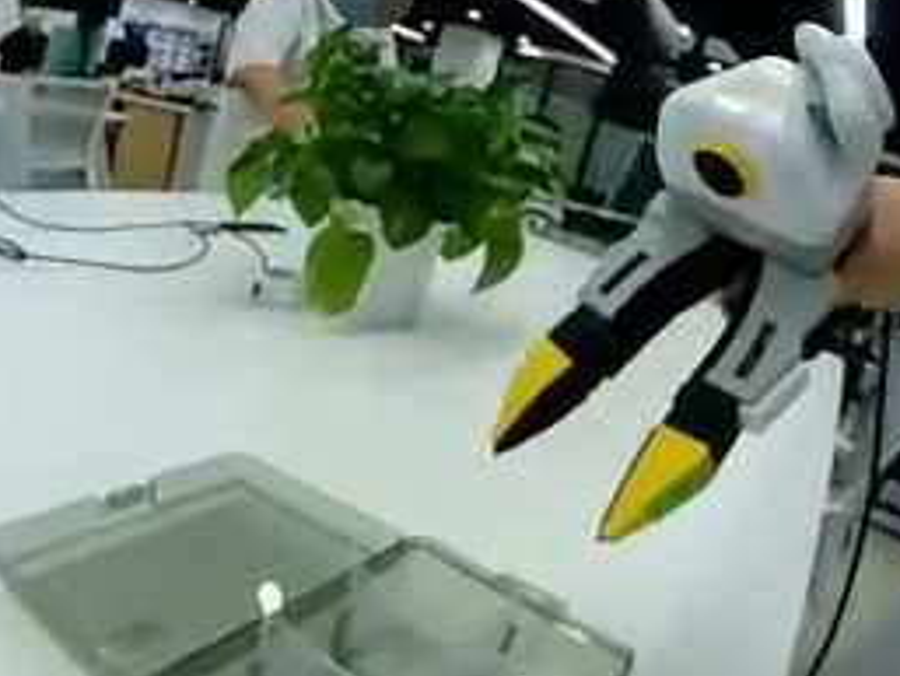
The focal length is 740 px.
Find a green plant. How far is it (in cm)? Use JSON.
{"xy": [421, 152], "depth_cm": 67.4}
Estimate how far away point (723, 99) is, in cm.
22.8
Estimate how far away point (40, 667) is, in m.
0.247
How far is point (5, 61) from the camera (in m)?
3.007
